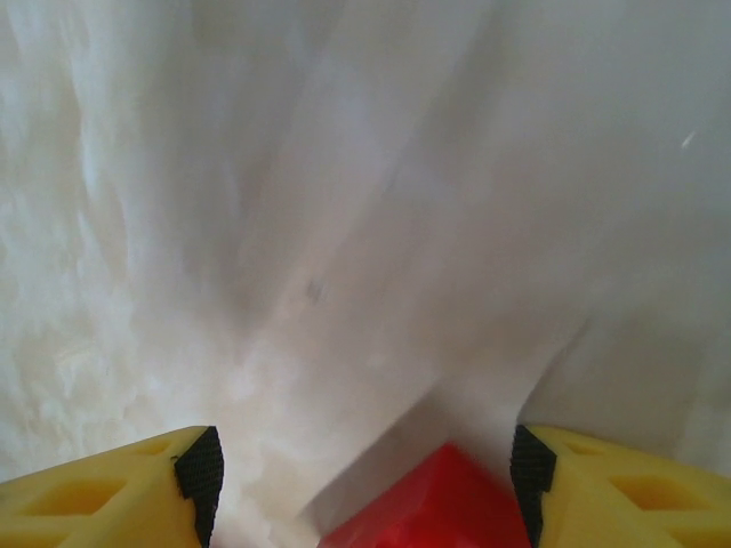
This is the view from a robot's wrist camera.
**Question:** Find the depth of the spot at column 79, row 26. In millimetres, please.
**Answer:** 101 mm

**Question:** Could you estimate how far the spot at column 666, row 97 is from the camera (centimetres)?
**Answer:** 6.3 cm

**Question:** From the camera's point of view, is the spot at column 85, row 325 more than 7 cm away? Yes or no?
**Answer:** Yes

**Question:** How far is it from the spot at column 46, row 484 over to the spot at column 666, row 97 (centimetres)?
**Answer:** 10.6 cm

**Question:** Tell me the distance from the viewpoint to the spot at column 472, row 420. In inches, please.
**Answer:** 3.8 in

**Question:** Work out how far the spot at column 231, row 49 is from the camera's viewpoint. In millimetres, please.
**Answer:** 87 mm

